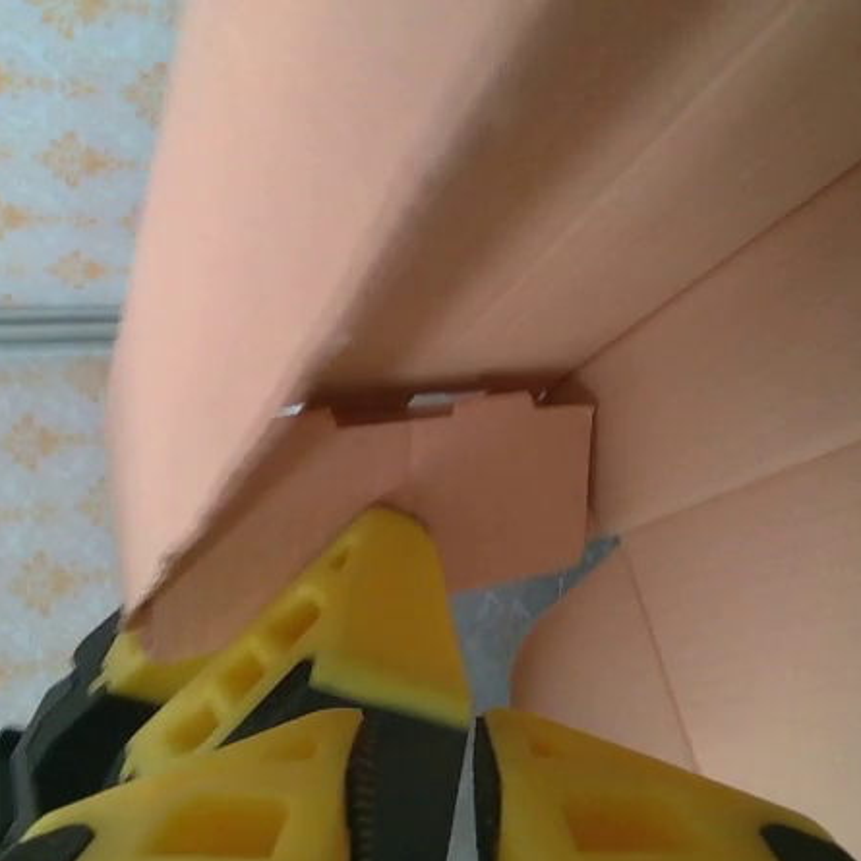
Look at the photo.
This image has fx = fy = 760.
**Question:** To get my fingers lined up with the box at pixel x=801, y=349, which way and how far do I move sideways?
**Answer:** 7.1 centimetres to the right

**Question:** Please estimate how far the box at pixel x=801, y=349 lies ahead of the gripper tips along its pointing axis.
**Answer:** 6.7 centimetres

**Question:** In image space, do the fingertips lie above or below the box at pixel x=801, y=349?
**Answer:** Below

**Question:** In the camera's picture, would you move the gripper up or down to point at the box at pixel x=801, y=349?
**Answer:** Up

